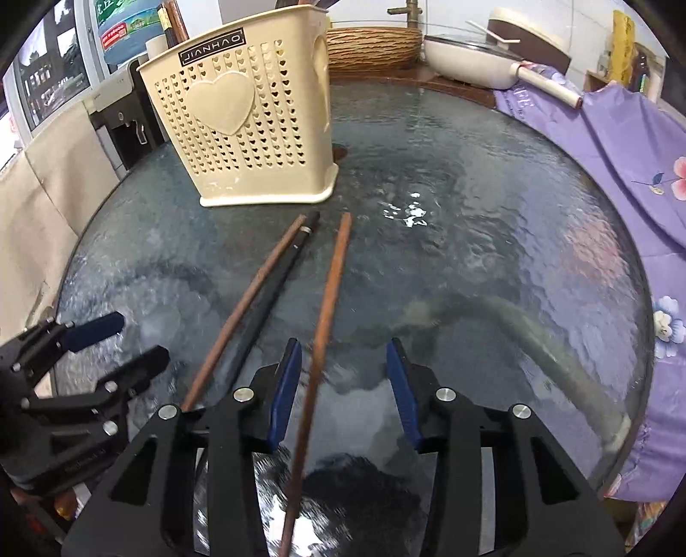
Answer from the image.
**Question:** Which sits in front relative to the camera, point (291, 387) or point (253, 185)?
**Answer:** Point (291, 387)

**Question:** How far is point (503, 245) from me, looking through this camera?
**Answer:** Approximately 0.175 meters

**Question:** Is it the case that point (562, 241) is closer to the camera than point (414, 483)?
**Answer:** No

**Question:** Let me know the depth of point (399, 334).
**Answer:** Approximately 0.142 meters

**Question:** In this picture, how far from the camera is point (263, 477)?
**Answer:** Approximately 0.098 meters

